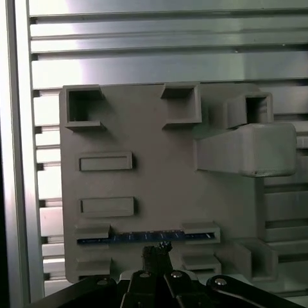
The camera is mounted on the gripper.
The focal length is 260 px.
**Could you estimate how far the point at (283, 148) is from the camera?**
Approximately 13.9 cm

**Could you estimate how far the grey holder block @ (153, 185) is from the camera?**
Approximately 27.1 cm

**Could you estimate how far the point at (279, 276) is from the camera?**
Approximately 29.0 cm

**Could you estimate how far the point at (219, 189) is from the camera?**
Approximately 27.8 cm

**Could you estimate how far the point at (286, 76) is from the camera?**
Approximately 29.4 cm

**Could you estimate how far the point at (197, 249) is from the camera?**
Approximately 27.4 cm

